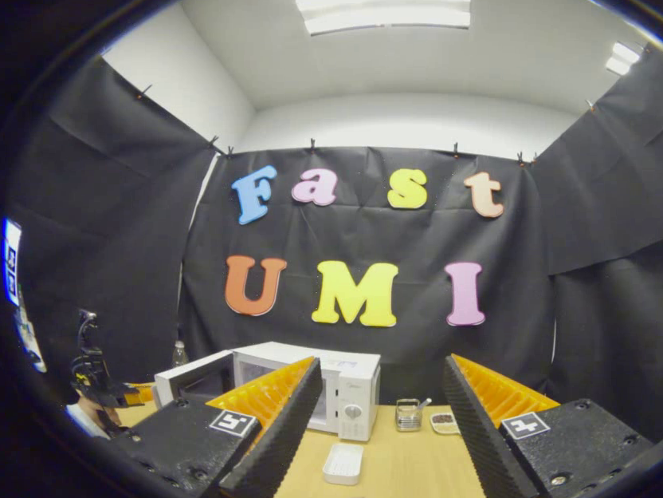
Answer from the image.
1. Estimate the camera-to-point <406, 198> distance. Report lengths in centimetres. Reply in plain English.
It's roughly 117 centimetres from the lens.
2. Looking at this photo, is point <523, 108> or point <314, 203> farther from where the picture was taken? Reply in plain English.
Point <523, 108> is further.
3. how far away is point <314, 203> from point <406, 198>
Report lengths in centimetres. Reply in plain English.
They're about 45 centimetres apart.
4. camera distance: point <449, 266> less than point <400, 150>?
yes
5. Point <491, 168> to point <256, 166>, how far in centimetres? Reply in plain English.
About 131 centimetres.
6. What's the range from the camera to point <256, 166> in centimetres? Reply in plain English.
The camera is 136 centimetres from point <256, 166>.
